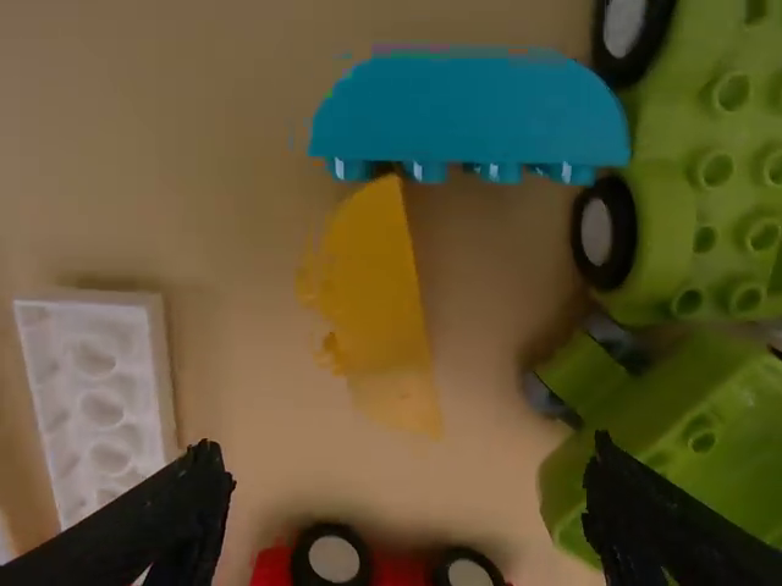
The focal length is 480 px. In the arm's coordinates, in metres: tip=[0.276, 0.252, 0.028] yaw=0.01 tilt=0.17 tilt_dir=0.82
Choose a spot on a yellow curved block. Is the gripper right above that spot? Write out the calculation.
Yellow curved block: at (385, 307)
Spot straight below the gripper: (390, 397)
Offset right in the image ≈ -0.001 m
Offset up in the image ≈ 0.025 m
Image right, in the arm's axes = (cos(yaw), sin(yaw)) = (cos(0.01), sin(0.01)) = (1.000, 0.010)
Image up, in the arm's axes = (-sin(yaw), cos(yaw)) = (-0.010, 1.000)
Move = offset right × image right + offset up × image up = -0.001 × (1.000, 0.010) + 0.025 × (-0.010, 1.000) = (-0.001, 0.025) m
Target = tip + move = (0.276, 0.252) + (-0.001, 0.025) = (0.275, 0.277) m
Length of the move = √((-0.001)² + 0.025²) = 0.025 m
Lined up (within 0.02 m)? 0.025 ≥ 0.02, so no
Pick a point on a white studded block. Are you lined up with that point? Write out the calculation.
White studded block: at (99, 396)
Spot straight below the gripper: (390, 397)
Offset right in the image ≈ -0.083 m
Offset up in the image ≈ -0.007 m
Image right, in the arm's axes = (cos(yaw), sin(yaw)) = (cos(0.01), sin(0.01)) = (1.000, 0.010)
Image up, in the arm's axes = (-sin(yaw), cos(yaw)) = (-0.010, 1.000)
Move = offset right × image right + offset up × image up = -0.083 × (1.000, 0.010) + (-0.007) × (-0.010, 1.000) = (-0.083, -0.008) m
Target = tip + move = (0.276, 0.252) + (-0.083, -0.008) = (0.193, 0.244) m
Length of the move = √((-0.083)² + (-0.008)²) = 0.083 m
Lined up (within 0.02 m)? 0.083 ≥ 0.02, so no
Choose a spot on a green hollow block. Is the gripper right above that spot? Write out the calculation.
Green hollow block: at (672, 446)
Spot straight below the gripper: (390, 397)
Offset right in the image ≈ 0.064 m
Offset up in the image ≈ -0.007 m
Image right, in the arm's axes = (cos(yaw), sin(yaw)) = (cos(0.01), sin(0.01)) = (1.000, 0.010)
Image up, in the arm's axes = (-sin(yaw), cos(yaw)) = (-0.010, 1.000)
Move = offset right × image right + offset up × image up = 0.064 × (1.000, 0.010) + (-0.007) × (-0.010, 1.000) = (0.064, -0.006) m
Target = tip + move = (0.276, 0.252) + (0.064, -0.006) = (0.340, 0.246) m
Length of the move = √(0.064² + (-0.006)²) = 0.064 m
Lined up (within 0.02 m)? 0.064 ≥ 0.02, so no
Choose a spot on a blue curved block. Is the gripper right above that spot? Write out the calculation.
Blue curved block: at (471, 116)
Spot straight below the gripper: (390, 397)
Offset right in the image ≈ 0.017 m
Offset up in the image ≈ 0.067 m
Image right, in the arm's axes = (cos(yaw), sin(yaw)) = (cos(0.01), sin(0.01)) = (1.000, 0.010)
Image up, in the arm's axes = (-sin(yaw), cos(yaw)) = (-0.010, 1.000)
Move = offset right × image right + offset up × image up = 0.017 × (1.000, 0.010) + 0.067 × (-0.010, 1.000) = (0.016, 0.067) m
Target = tip + move = (0.276, 0.252) + (0.016, 0.067) = (0.292, 0.319) m
Length of the move = √(0.016² + 0.067²) = 0.069 m
Lined up (within 0.02 m)? 0.069 ≥ 0.02, so no
